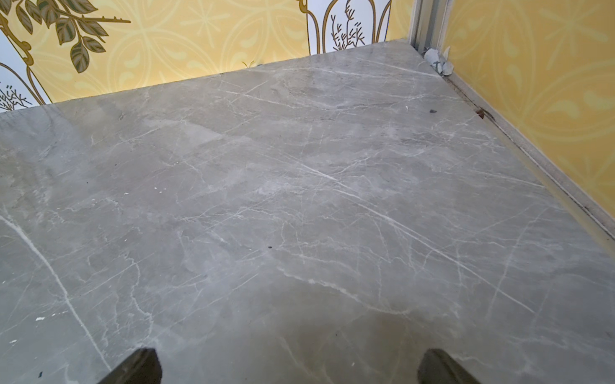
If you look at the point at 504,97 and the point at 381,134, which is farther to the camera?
the point at 504,97

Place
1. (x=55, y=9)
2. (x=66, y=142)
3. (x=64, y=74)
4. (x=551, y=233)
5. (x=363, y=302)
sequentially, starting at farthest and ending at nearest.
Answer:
1. (x=64, y=74)
2. (x=55, y=9)
3. (x=66, y=142)
4. (x=551, y=233)
5. (x=363, y=302)

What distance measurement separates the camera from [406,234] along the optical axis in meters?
0.216

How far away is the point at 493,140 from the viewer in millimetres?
287

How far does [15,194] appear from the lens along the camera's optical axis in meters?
0.277

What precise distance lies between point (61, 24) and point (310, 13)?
1.167ft

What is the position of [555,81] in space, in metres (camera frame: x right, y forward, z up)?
(0.233, 0.292, 0.097)

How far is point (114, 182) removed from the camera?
0.279 m

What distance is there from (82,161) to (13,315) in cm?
17.8

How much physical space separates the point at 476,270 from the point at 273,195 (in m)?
0.158

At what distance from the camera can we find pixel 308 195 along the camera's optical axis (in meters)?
0.248

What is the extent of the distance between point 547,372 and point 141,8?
0.538m

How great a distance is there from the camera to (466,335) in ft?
0.549

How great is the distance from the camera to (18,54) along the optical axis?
393 millimetres

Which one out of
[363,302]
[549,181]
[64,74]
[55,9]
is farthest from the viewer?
[64,74]

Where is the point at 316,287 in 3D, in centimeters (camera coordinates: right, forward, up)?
(0.6, 19.0, -6.0)

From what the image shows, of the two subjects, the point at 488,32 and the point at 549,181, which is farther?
the point at 488,32

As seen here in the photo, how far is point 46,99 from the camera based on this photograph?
1.438ft

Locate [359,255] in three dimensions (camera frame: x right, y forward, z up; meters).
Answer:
(0.036, 0.205, -0.043)

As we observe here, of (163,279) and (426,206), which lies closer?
(163,279)

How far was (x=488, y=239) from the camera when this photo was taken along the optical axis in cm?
21.0

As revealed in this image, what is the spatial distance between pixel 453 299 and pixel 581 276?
0.080m

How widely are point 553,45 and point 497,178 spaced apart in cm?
14.4
